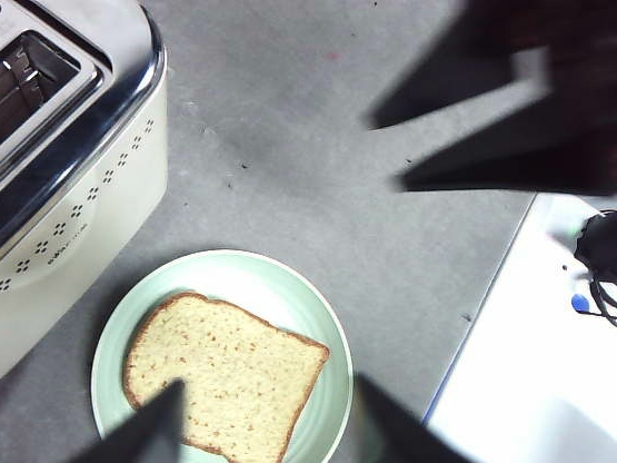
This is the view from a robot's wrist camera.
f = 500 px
- Suppose the toaster near column 37, row 139 were carried across to the other side of the gripper. Would the gripper then be to the left of it, as the camera sees it?
= yes
- Starting at the toaster near column 37, row 139 and applying the offset to the bread near column 250, row 373 twice, on which side of the bread near column 250, row 373 do you land, right or left?
= right
